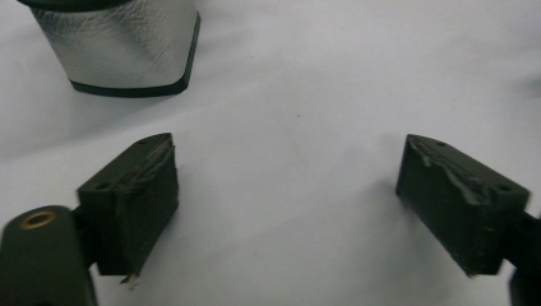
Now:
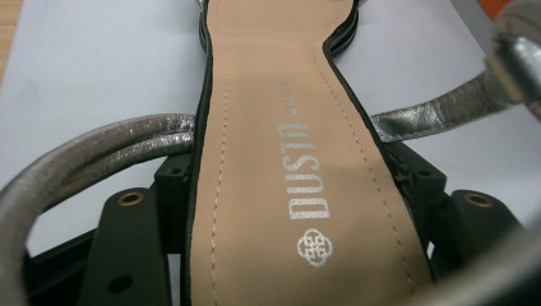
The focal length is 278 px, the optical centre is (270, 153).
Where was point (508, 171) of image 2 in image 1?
out of view
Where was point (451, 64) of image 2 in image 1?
out of view
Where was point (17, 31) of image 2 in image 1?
out of view
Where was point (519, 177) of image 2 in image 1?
out of view
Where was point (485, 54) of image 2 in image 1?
out of view
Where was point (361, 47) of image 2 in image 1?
out of view
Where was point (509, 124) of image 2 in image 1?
out of view
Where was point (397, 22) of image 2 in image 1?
out of view
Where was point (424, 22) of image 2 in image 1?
out of view
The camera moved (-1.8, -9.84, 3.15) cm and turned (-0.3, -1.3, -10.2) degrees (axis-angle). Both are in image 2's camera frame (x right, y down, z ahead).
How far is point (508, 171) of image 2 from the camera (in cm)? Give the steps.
Match in image 1: out of view, so can't triangulate
Depth ≈ 12.8 cm
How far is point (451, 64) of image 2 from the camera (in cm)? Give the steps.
Match in image 1: out of view, so can't triangulate
Depth ≈ 15.6 cm
